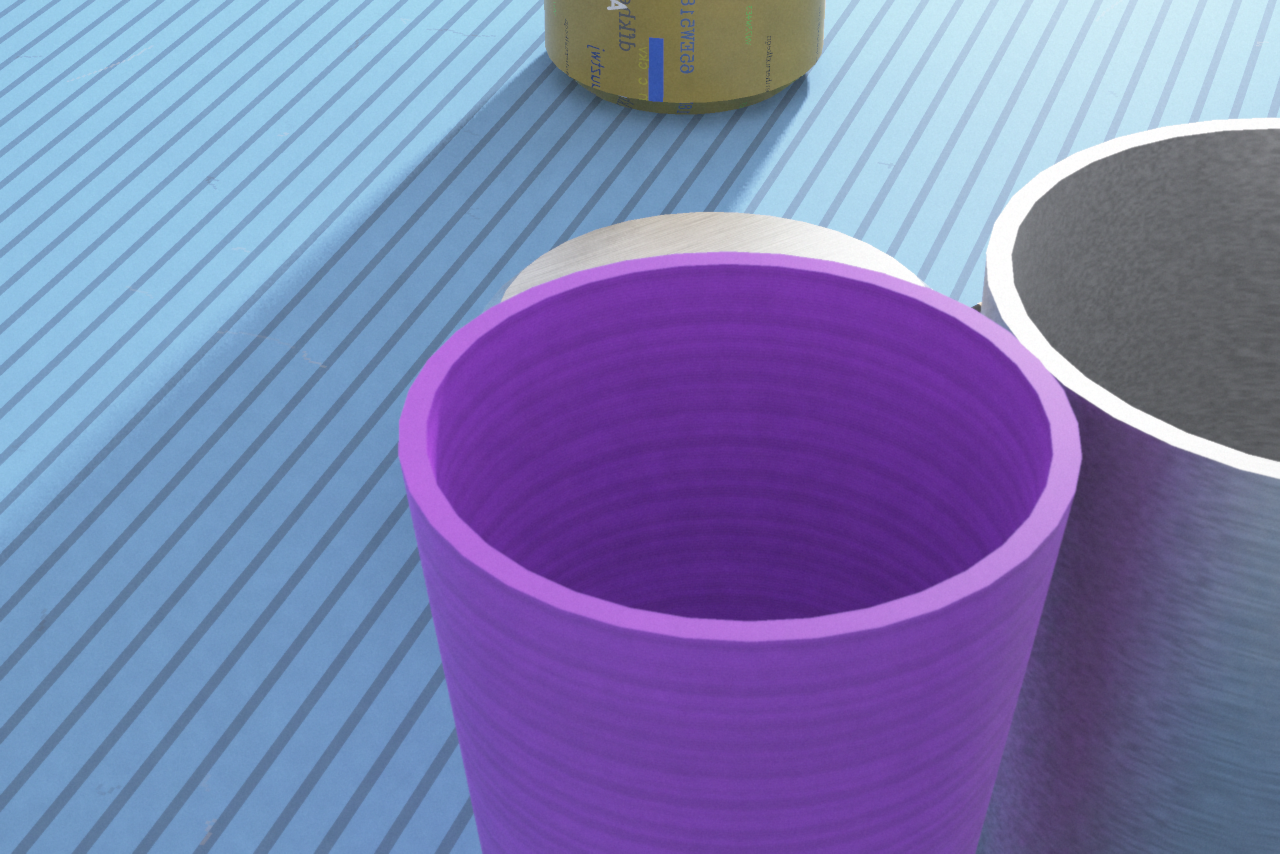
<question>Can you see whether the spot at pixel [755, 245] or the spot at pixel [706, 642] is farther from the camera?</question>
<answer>the spot at pixel [755, 245]</answer>
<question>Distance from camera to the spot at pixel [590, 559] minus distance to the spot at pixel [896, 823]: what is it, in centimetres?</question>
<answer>around 4.7 centimetres</answer>
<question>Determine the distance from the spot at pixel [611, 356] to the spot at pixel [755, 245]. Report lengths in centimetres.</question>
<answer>around 13.8 centimetres</answer>
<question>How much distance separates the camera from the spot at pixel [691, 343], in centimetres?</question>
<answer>around 28.2 centimetres</answer>
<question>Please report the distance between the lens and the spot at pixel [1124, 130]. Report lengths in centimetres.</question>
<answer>around 52.7 centimetres</answer>
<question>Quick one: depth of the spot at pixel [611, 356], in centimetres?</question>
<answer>around 28.0 centimetres</answer>
